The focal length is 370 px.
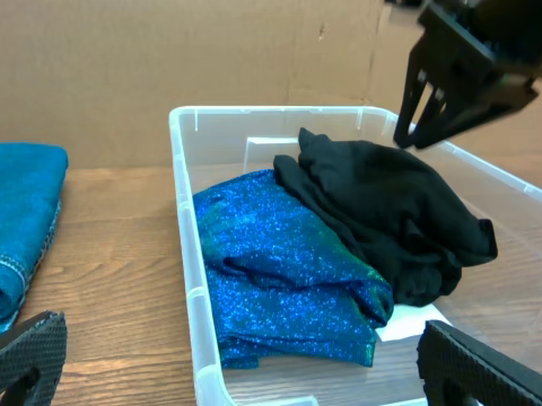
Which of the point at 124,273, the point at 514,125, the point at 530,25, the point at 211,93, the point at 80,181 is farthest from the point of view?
the point at 514,125

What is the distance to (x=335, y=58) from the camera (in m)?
0.604

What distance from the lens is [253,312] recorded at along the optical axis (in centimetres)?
26.6

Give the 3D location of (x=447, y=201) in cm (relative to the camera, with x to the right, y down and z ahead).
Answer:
(15.3, -0.1, 33.1)

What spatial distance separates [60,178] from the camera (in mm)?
421

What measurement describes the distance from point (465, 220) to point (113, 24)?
19.21 inches

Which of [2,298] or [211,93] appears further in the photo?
[211,93]

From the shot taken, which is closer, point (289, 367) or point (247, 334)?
point (247, 334)

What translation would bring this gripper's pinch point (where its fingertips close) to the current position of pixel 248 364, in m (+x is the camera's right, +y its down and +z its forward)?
(-0.008, 0.083, 0.169)

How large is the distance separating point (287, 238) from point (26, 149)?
366mm

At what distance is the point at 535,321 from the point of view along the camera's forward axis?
318 millimetres

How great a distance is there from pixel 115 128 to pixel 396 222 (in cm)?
43.6

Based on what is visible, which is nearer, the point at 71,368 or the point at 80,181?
the point at 71,368

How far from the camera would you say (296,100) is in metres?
0.620

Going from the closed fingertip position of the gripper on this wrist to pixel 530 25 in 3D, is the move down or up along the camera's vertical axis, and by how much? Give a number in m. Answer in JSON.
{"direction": "up", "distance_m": 0.138}

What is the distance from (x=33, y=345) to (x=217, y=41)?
0.534 m

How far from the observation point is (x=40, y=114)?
509mm

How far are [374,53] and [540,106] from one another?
15.59 inches

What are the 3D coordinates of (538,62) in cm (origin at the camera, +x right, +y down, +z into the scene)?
(16.4, -8.7, 23.9)

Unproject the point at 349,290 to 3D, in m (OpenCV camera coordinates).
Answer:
(0.061, 0.070, 0.298)

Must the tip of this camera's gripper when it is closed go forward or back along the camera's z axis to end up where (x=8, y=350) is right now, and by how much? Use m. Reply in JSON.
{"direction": "back", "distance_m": 0.026}

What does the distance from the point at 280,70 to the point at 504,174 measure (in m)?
0.369

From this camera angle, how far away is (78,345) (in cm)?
28.0

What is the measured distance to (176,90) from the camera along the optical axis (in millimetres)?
552

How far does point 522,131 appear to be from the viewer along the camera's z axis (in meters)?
0.787

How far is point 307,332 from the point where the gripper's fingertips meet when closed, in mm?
183

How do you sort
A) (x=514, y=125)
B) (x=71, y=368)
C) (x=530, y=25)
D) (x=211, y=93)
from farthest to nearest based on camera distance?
1. (x=514, y=125)
2. (x=211, y=93)
3. (x=71, y=368)
4. (x=530, y=25)
